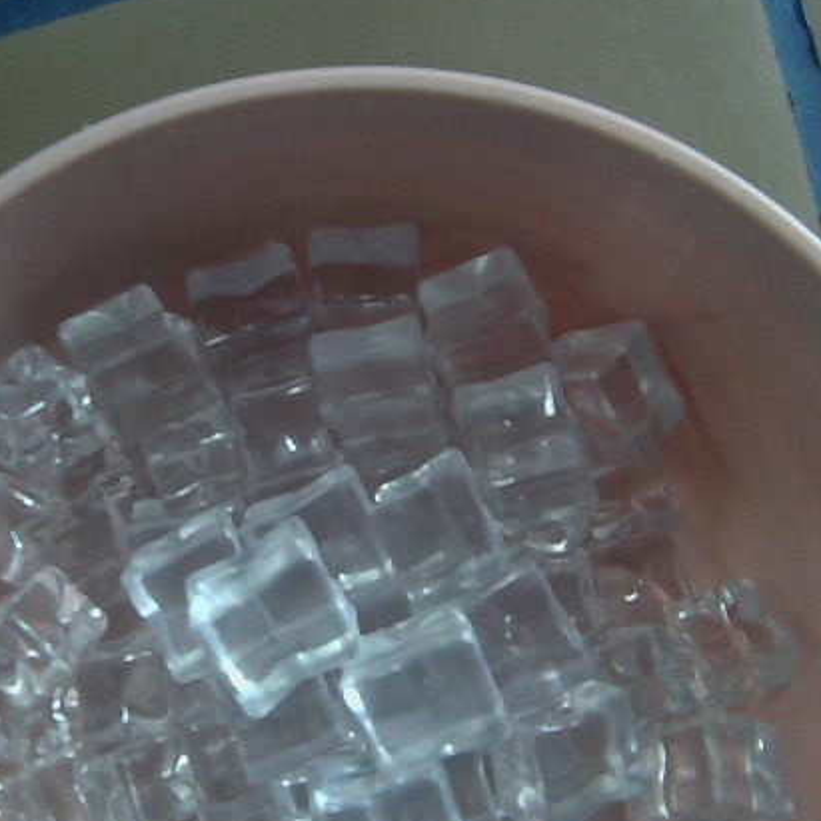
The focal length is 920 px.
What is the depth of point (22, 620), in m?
0.187
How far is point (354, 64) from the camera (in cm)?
23.1
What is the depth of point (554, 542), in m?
0.184
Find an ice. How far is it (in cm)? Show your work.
Pixel: (274, 618)
Endpoints: (212, 655), (335, 580)
Apparent span = √((335 − 212)² + (655 − 580)²) = 144 px
Physical span ≈ 2.8 cm
Distance from the camera = focal length × physical span ÷ apparent span = 920 × 2.8 ÷ 144 = 17.9 cm
